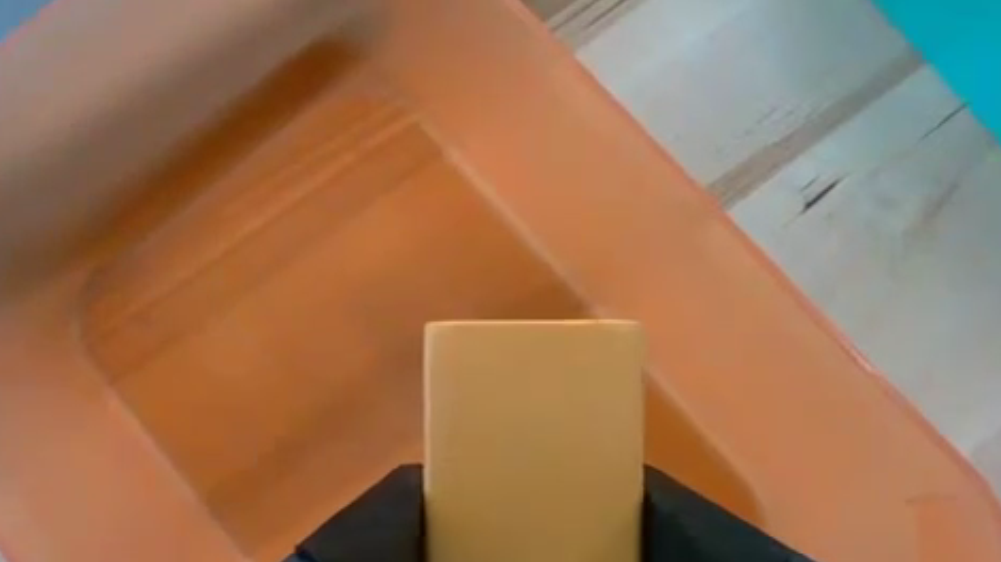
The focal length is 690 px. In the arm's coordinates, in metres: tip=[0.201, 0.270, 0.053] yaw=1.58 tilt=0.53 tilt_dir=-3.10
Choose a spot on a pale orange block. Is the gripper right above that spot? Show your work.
Pale orange block: at (535, 482)
Spot straight below the gripper: (530, 501)
Error right in the image ≈ -0.001 m
Error up in the image ≈ 0.002 m
Image right, in the arm's axes = (cos(yaw), sin(yaw)) = (cos(1.58), sin(1.58)) = (-0.009, 1.000)
Image up, in the arm's axes = (-sin(yaw), cos(yaw)) = (-1.000, -0.009)
Move = error right × image right + error up × image up = -0.001 × (-0.009, 1.000) + 0.002 × (-1.000, -0.009) = (-0.002, -0.001) m
Goal = tip + move = (0.201, 0.270) + (-0.002, -0.001) = (0.199, 0.269) m
Length of the move = √((-0.002)² + (-0.001)²) = 0.002 m
Lined up (within 0.02 m)? 0.002 < 0.02, so yes
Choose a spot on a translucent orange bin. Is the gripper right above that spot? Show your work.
Translucent orange bin: at (207, 269)
Spot straight below the gripper: (530, 501)
Error right in the image ≈ -0.080 m
Error up in the image ≈ 0.061 m
Image right, in the arm's axes = (cos(yaw), sin(yaw)) = (cos(1.58), sin(1.58)) = (-0.009, 1.000)
Image up, in the arm's axes = (-sin(yaw), cos(yaw)) = (-1.000, -0.009)
Move = error right × image right + error up × image up = -0.080 × (-0.009, 1.000) + 0.061 × (-1.000, -0.009) = (-0.060, -0.081) m
Goal = tip + move = (0.201, 0.270) + (-0.060, -0.081) = (0.141, 0.189) m
Length of the move = √((-0.060)² + (-0.081)²) = 0.101 m
Lined up (within 0.02 m)? 0.101 ≥ 0.02, so no
